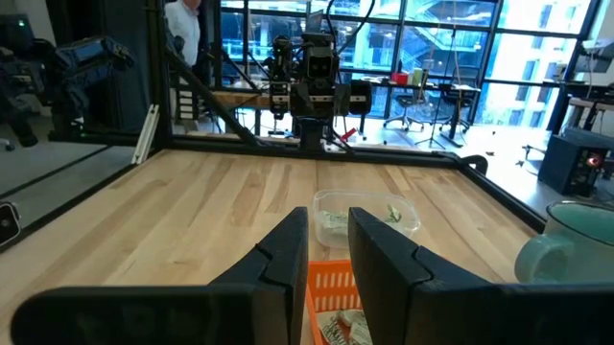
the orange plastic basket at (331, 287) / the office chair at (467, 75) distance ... 171.9 inches
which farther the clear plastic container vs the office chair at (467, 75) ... The office chair
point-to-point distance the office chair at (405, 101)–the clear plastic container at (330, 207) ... 147.9 inches
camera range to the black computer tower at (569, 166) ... 117.4 inches
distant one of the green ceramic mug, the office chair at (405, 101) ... The office chair
